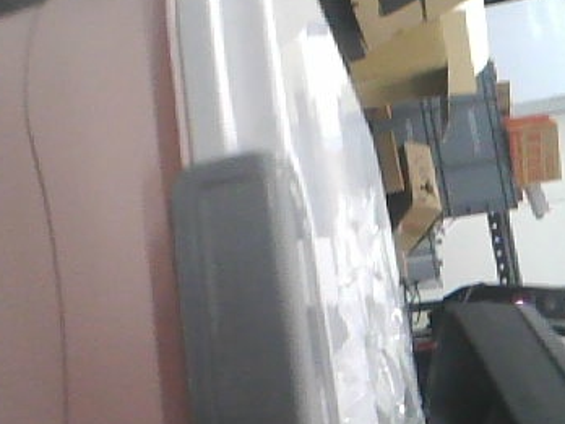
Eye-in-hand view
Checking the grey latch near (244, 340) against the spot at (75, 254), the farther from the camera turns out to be the spot at (75, 254).
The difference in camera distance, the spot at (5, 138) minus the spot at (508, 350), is 61 mm.
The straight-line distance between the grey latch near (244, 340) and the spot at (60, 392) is 41 mm.
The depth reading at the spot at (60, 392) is 140 mm.
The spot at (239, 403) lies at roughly 117 mm from the camera.
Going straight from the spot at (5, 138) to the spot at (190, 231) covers 61 mm.
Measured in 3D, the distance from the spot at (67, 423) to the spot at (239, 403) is 41 mm.
